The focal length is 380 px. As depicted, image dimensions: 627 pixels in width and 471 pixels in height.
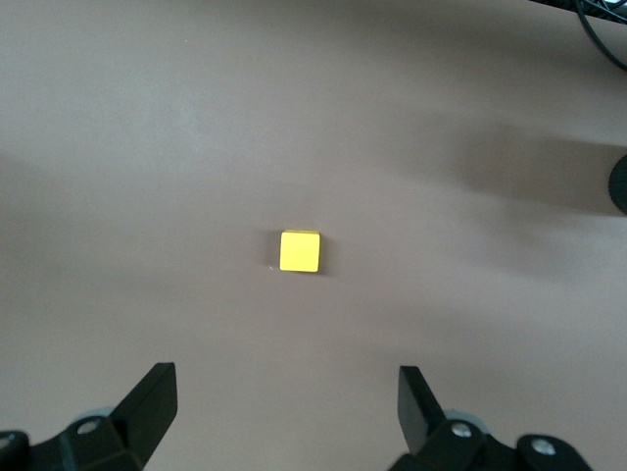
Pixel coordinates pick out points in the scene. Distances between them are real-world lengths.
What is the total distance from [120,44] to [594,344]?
79.2 centimetres

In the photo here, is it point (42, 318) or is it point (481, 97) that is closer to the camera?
point (481, 97)

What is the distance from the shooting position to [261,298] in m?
0.546

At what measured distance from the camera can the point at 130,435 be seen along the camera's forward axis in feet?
0.375

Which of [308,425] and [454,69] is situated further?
[308,425]

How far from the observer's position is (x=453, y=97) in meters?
0.515

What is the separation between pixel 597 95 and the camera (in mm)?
509

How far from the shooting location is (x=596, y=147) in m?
0.515

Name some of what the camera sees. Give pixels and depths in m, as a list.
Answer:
- block [300,251]: 0.472 m

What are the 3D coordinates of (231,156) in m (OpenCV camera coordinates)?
(-0.118, -0.112, 0.530)

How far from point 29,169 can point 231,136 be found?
0.972ft

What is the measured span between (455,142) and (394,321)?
264 mm

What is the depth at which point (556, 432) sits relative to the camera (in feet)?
1.809

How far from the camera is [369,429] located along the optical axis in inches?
22.00

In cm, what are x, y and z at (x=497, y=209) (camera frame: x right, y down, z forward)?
(25.3, -3.8, 52.6)

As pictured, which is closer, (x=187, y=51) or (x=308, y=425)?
(x=187, y=51)

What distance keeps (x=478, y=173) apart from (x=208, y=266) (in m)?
0.402

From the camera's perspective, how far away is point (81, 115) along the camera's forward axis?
530 millimetres
